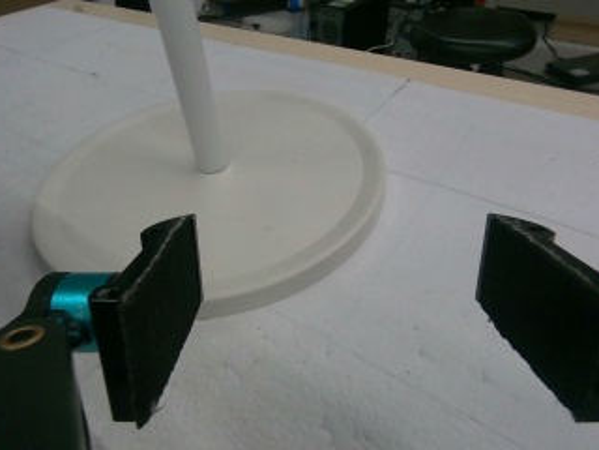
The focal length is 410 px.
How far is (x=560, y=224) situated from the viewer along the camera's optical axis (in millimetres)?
212

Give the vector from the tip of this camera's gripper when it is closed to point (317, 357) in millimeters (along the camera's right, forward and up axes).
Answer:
(-1, 50, -46)

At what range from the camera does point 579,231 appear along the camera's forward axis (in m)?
0.208

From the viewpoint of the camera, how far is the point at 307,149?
0.255 meters

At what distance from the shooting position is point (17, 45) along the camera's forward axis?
1.589 ft

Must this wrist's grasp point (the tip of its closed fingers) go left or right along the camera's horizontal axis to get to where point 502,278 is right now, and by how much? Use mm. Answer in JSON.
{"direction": "right", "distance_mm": 37}

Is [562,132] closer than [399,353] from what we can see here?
No

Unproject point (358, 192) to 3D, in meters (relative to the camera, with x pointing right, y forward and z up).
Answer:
(0.032, 0.223, 0.018)

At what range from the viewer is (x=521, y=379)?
5.98 inches

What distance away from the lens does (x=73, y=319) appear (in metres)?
0.072

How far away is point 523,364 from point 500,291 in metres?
0.086

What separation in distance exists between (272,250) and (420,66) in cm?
30.3

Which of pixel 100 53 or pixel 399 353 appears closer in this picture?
pixel 399 353

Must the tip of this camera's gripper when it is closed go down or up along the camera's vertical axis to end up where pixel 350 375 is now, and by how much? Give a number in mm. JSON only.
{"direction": "down", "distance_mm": 51}

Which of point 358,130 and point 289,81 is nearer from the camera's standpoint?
point 358,130

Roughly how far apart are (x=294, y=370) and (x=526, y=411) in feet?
0.276

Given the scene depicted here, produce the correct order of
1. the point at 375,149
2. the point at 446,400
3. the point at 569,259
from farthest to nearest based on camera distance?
the point at 375,149
the point at 446,400
the point at 569,259

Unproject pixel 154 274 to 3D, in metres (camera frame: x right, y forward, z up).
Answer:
(-0.027, 0.076, -0.009)

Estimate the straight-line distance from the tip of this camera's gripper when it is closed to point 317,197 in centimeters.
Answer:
11.0

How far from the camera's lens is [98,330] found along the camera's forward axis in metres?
0.065

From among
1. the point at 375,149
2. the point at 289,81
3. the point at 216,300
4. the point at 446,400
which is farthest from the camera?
the point at 289,81

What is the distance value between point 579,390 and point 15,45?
620 mm

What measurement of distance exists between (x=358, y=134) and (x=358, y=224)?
3.30 inches

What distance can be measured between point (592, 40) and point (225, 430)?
2.641m

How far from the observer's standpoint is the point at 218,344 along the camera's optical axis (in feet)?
0.558

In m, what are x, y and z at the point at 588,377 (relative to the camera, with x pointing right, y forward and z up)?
(0.048, 0.067, -0.025)

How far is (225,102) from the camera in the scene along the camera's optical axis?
0.306 metres
